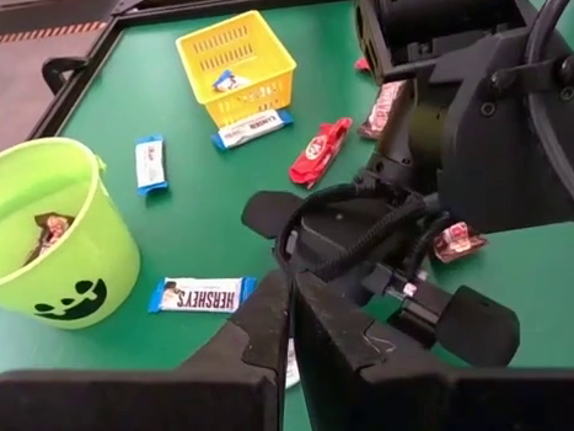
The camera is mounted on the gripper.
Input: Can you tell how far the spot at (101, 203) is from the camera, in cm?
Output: Around 29 centimeters.
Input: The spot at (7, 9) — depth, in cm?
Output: About 315 centimeters from the camera.
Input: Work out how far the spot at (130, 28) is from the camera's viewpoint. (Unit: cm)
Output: Around 67 centimeters.
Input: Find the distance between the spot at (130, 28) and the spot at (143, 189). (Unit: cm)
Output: 40 centimeters
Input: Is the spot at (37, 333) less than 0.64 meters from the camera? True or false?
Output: True.
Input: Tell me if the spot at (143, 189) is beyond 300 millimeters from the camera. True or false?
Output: True.
